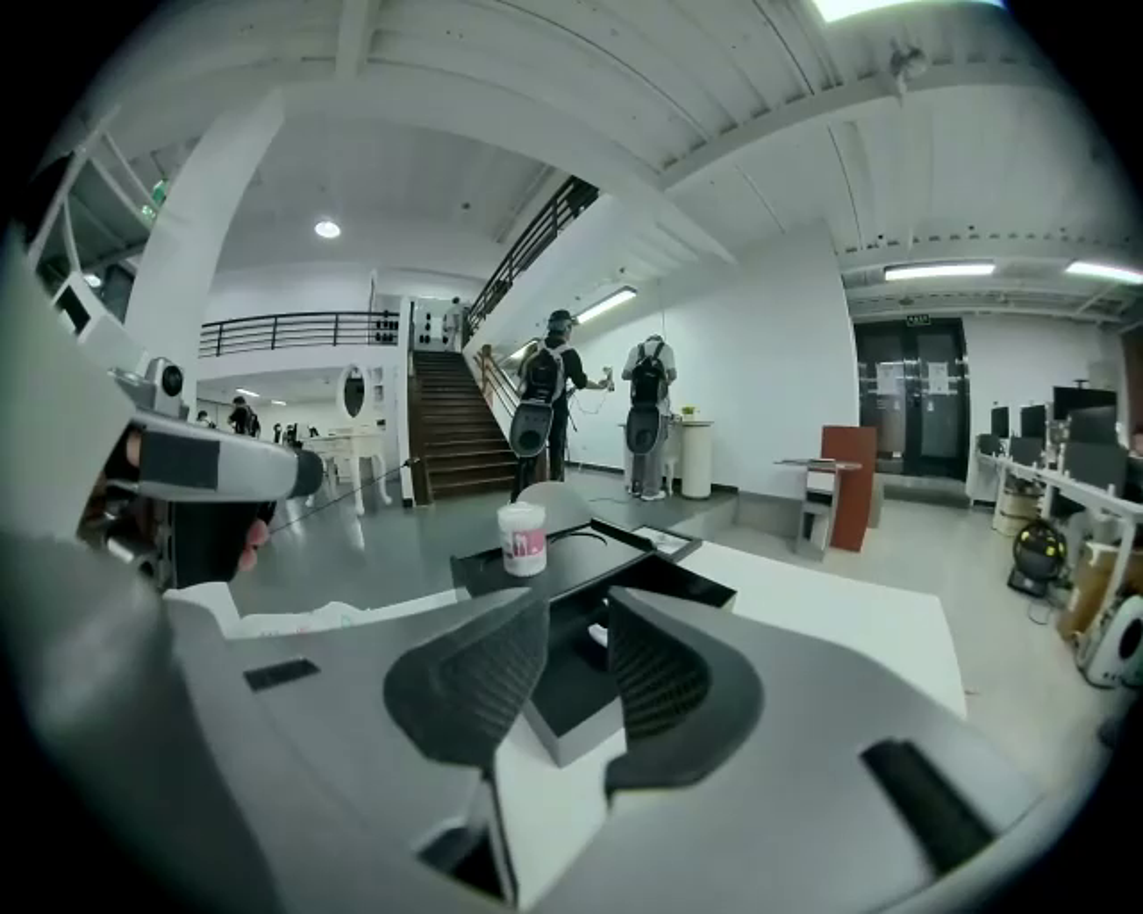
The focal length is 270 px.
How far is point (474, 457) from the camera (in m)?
3.589
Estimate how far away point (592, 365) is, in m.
4.326
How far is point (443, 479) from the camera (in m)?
3.074
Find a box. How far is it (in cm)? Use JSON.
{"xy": [617, 577], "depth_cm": 31.3}
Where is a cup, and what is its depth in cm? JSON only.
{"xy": [522, 538], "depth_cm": 29.7}
